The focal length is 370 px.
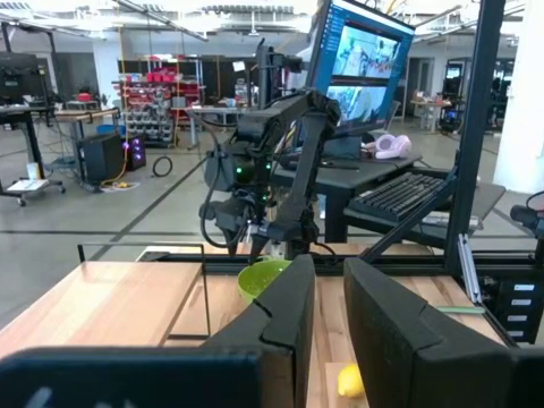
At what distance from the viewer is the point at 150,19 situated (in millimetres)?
4472

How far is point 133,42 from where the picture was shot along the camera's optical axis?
457.6 cm

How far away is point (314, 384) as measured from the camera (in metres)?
0.46

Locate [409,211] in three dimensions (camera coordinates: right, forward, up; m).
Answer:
(0.365, 0.950, -0.019)

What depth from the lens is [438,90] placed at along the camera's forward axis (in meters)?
4.18

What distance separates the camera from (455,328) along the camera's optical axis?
6.2cm

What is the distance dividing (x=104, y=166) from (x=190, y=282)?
348.6 cm

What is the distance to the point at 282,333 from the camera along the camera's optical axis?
63mm

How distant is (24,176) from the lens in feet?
12.46

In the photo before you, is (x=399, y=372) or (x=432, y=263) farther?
(x=432, y=263)

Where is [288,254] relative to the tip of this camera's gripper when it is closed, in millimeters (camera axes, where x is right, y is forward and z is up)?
(14, 582, -75)

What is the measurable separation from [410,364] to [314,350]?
49.2 cm

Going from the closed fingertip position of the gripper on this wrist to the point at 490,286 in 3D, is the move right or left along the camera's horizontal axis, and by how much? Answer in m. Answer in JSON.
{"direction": "right", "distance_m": 0.463}

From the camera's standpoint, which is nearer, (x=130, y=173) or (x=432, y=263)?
(x=432, y=263)

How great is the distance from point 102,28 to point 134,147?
1.55 metres

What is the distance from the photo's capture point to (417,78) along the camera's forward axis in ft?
14.05

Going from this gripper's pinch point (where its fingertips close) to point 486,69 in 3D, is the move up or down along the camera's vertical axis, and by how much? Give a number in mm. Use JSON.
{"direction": "up", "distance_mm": 244}

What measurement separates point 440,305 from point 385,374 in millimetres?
607

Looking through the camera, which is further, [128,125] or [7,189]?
[128,125]

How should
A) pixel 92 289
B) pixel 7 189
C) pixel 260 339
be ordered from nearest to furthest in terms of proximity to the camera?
pixel 260 339 → pixel 92 289 → pixel 7 189

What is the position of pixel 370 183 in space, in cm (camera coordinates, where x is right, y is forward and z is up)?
(29.6, 109.0, 6.3)

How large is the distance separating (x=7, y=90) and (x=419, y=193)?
363.4cm

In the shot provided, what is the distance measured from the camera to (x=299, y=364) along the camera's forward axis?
6.7cm

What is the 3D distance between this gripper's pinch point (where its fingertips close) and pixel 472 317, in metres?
0.57

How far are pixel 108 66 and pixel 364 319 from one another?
529.2 centimetres

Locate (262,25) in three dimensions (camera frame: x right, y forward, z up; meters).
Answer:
(-0.111, 4.425, 2.143)

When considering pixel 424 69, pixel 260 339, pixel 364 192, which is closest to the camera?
pixel 260 339
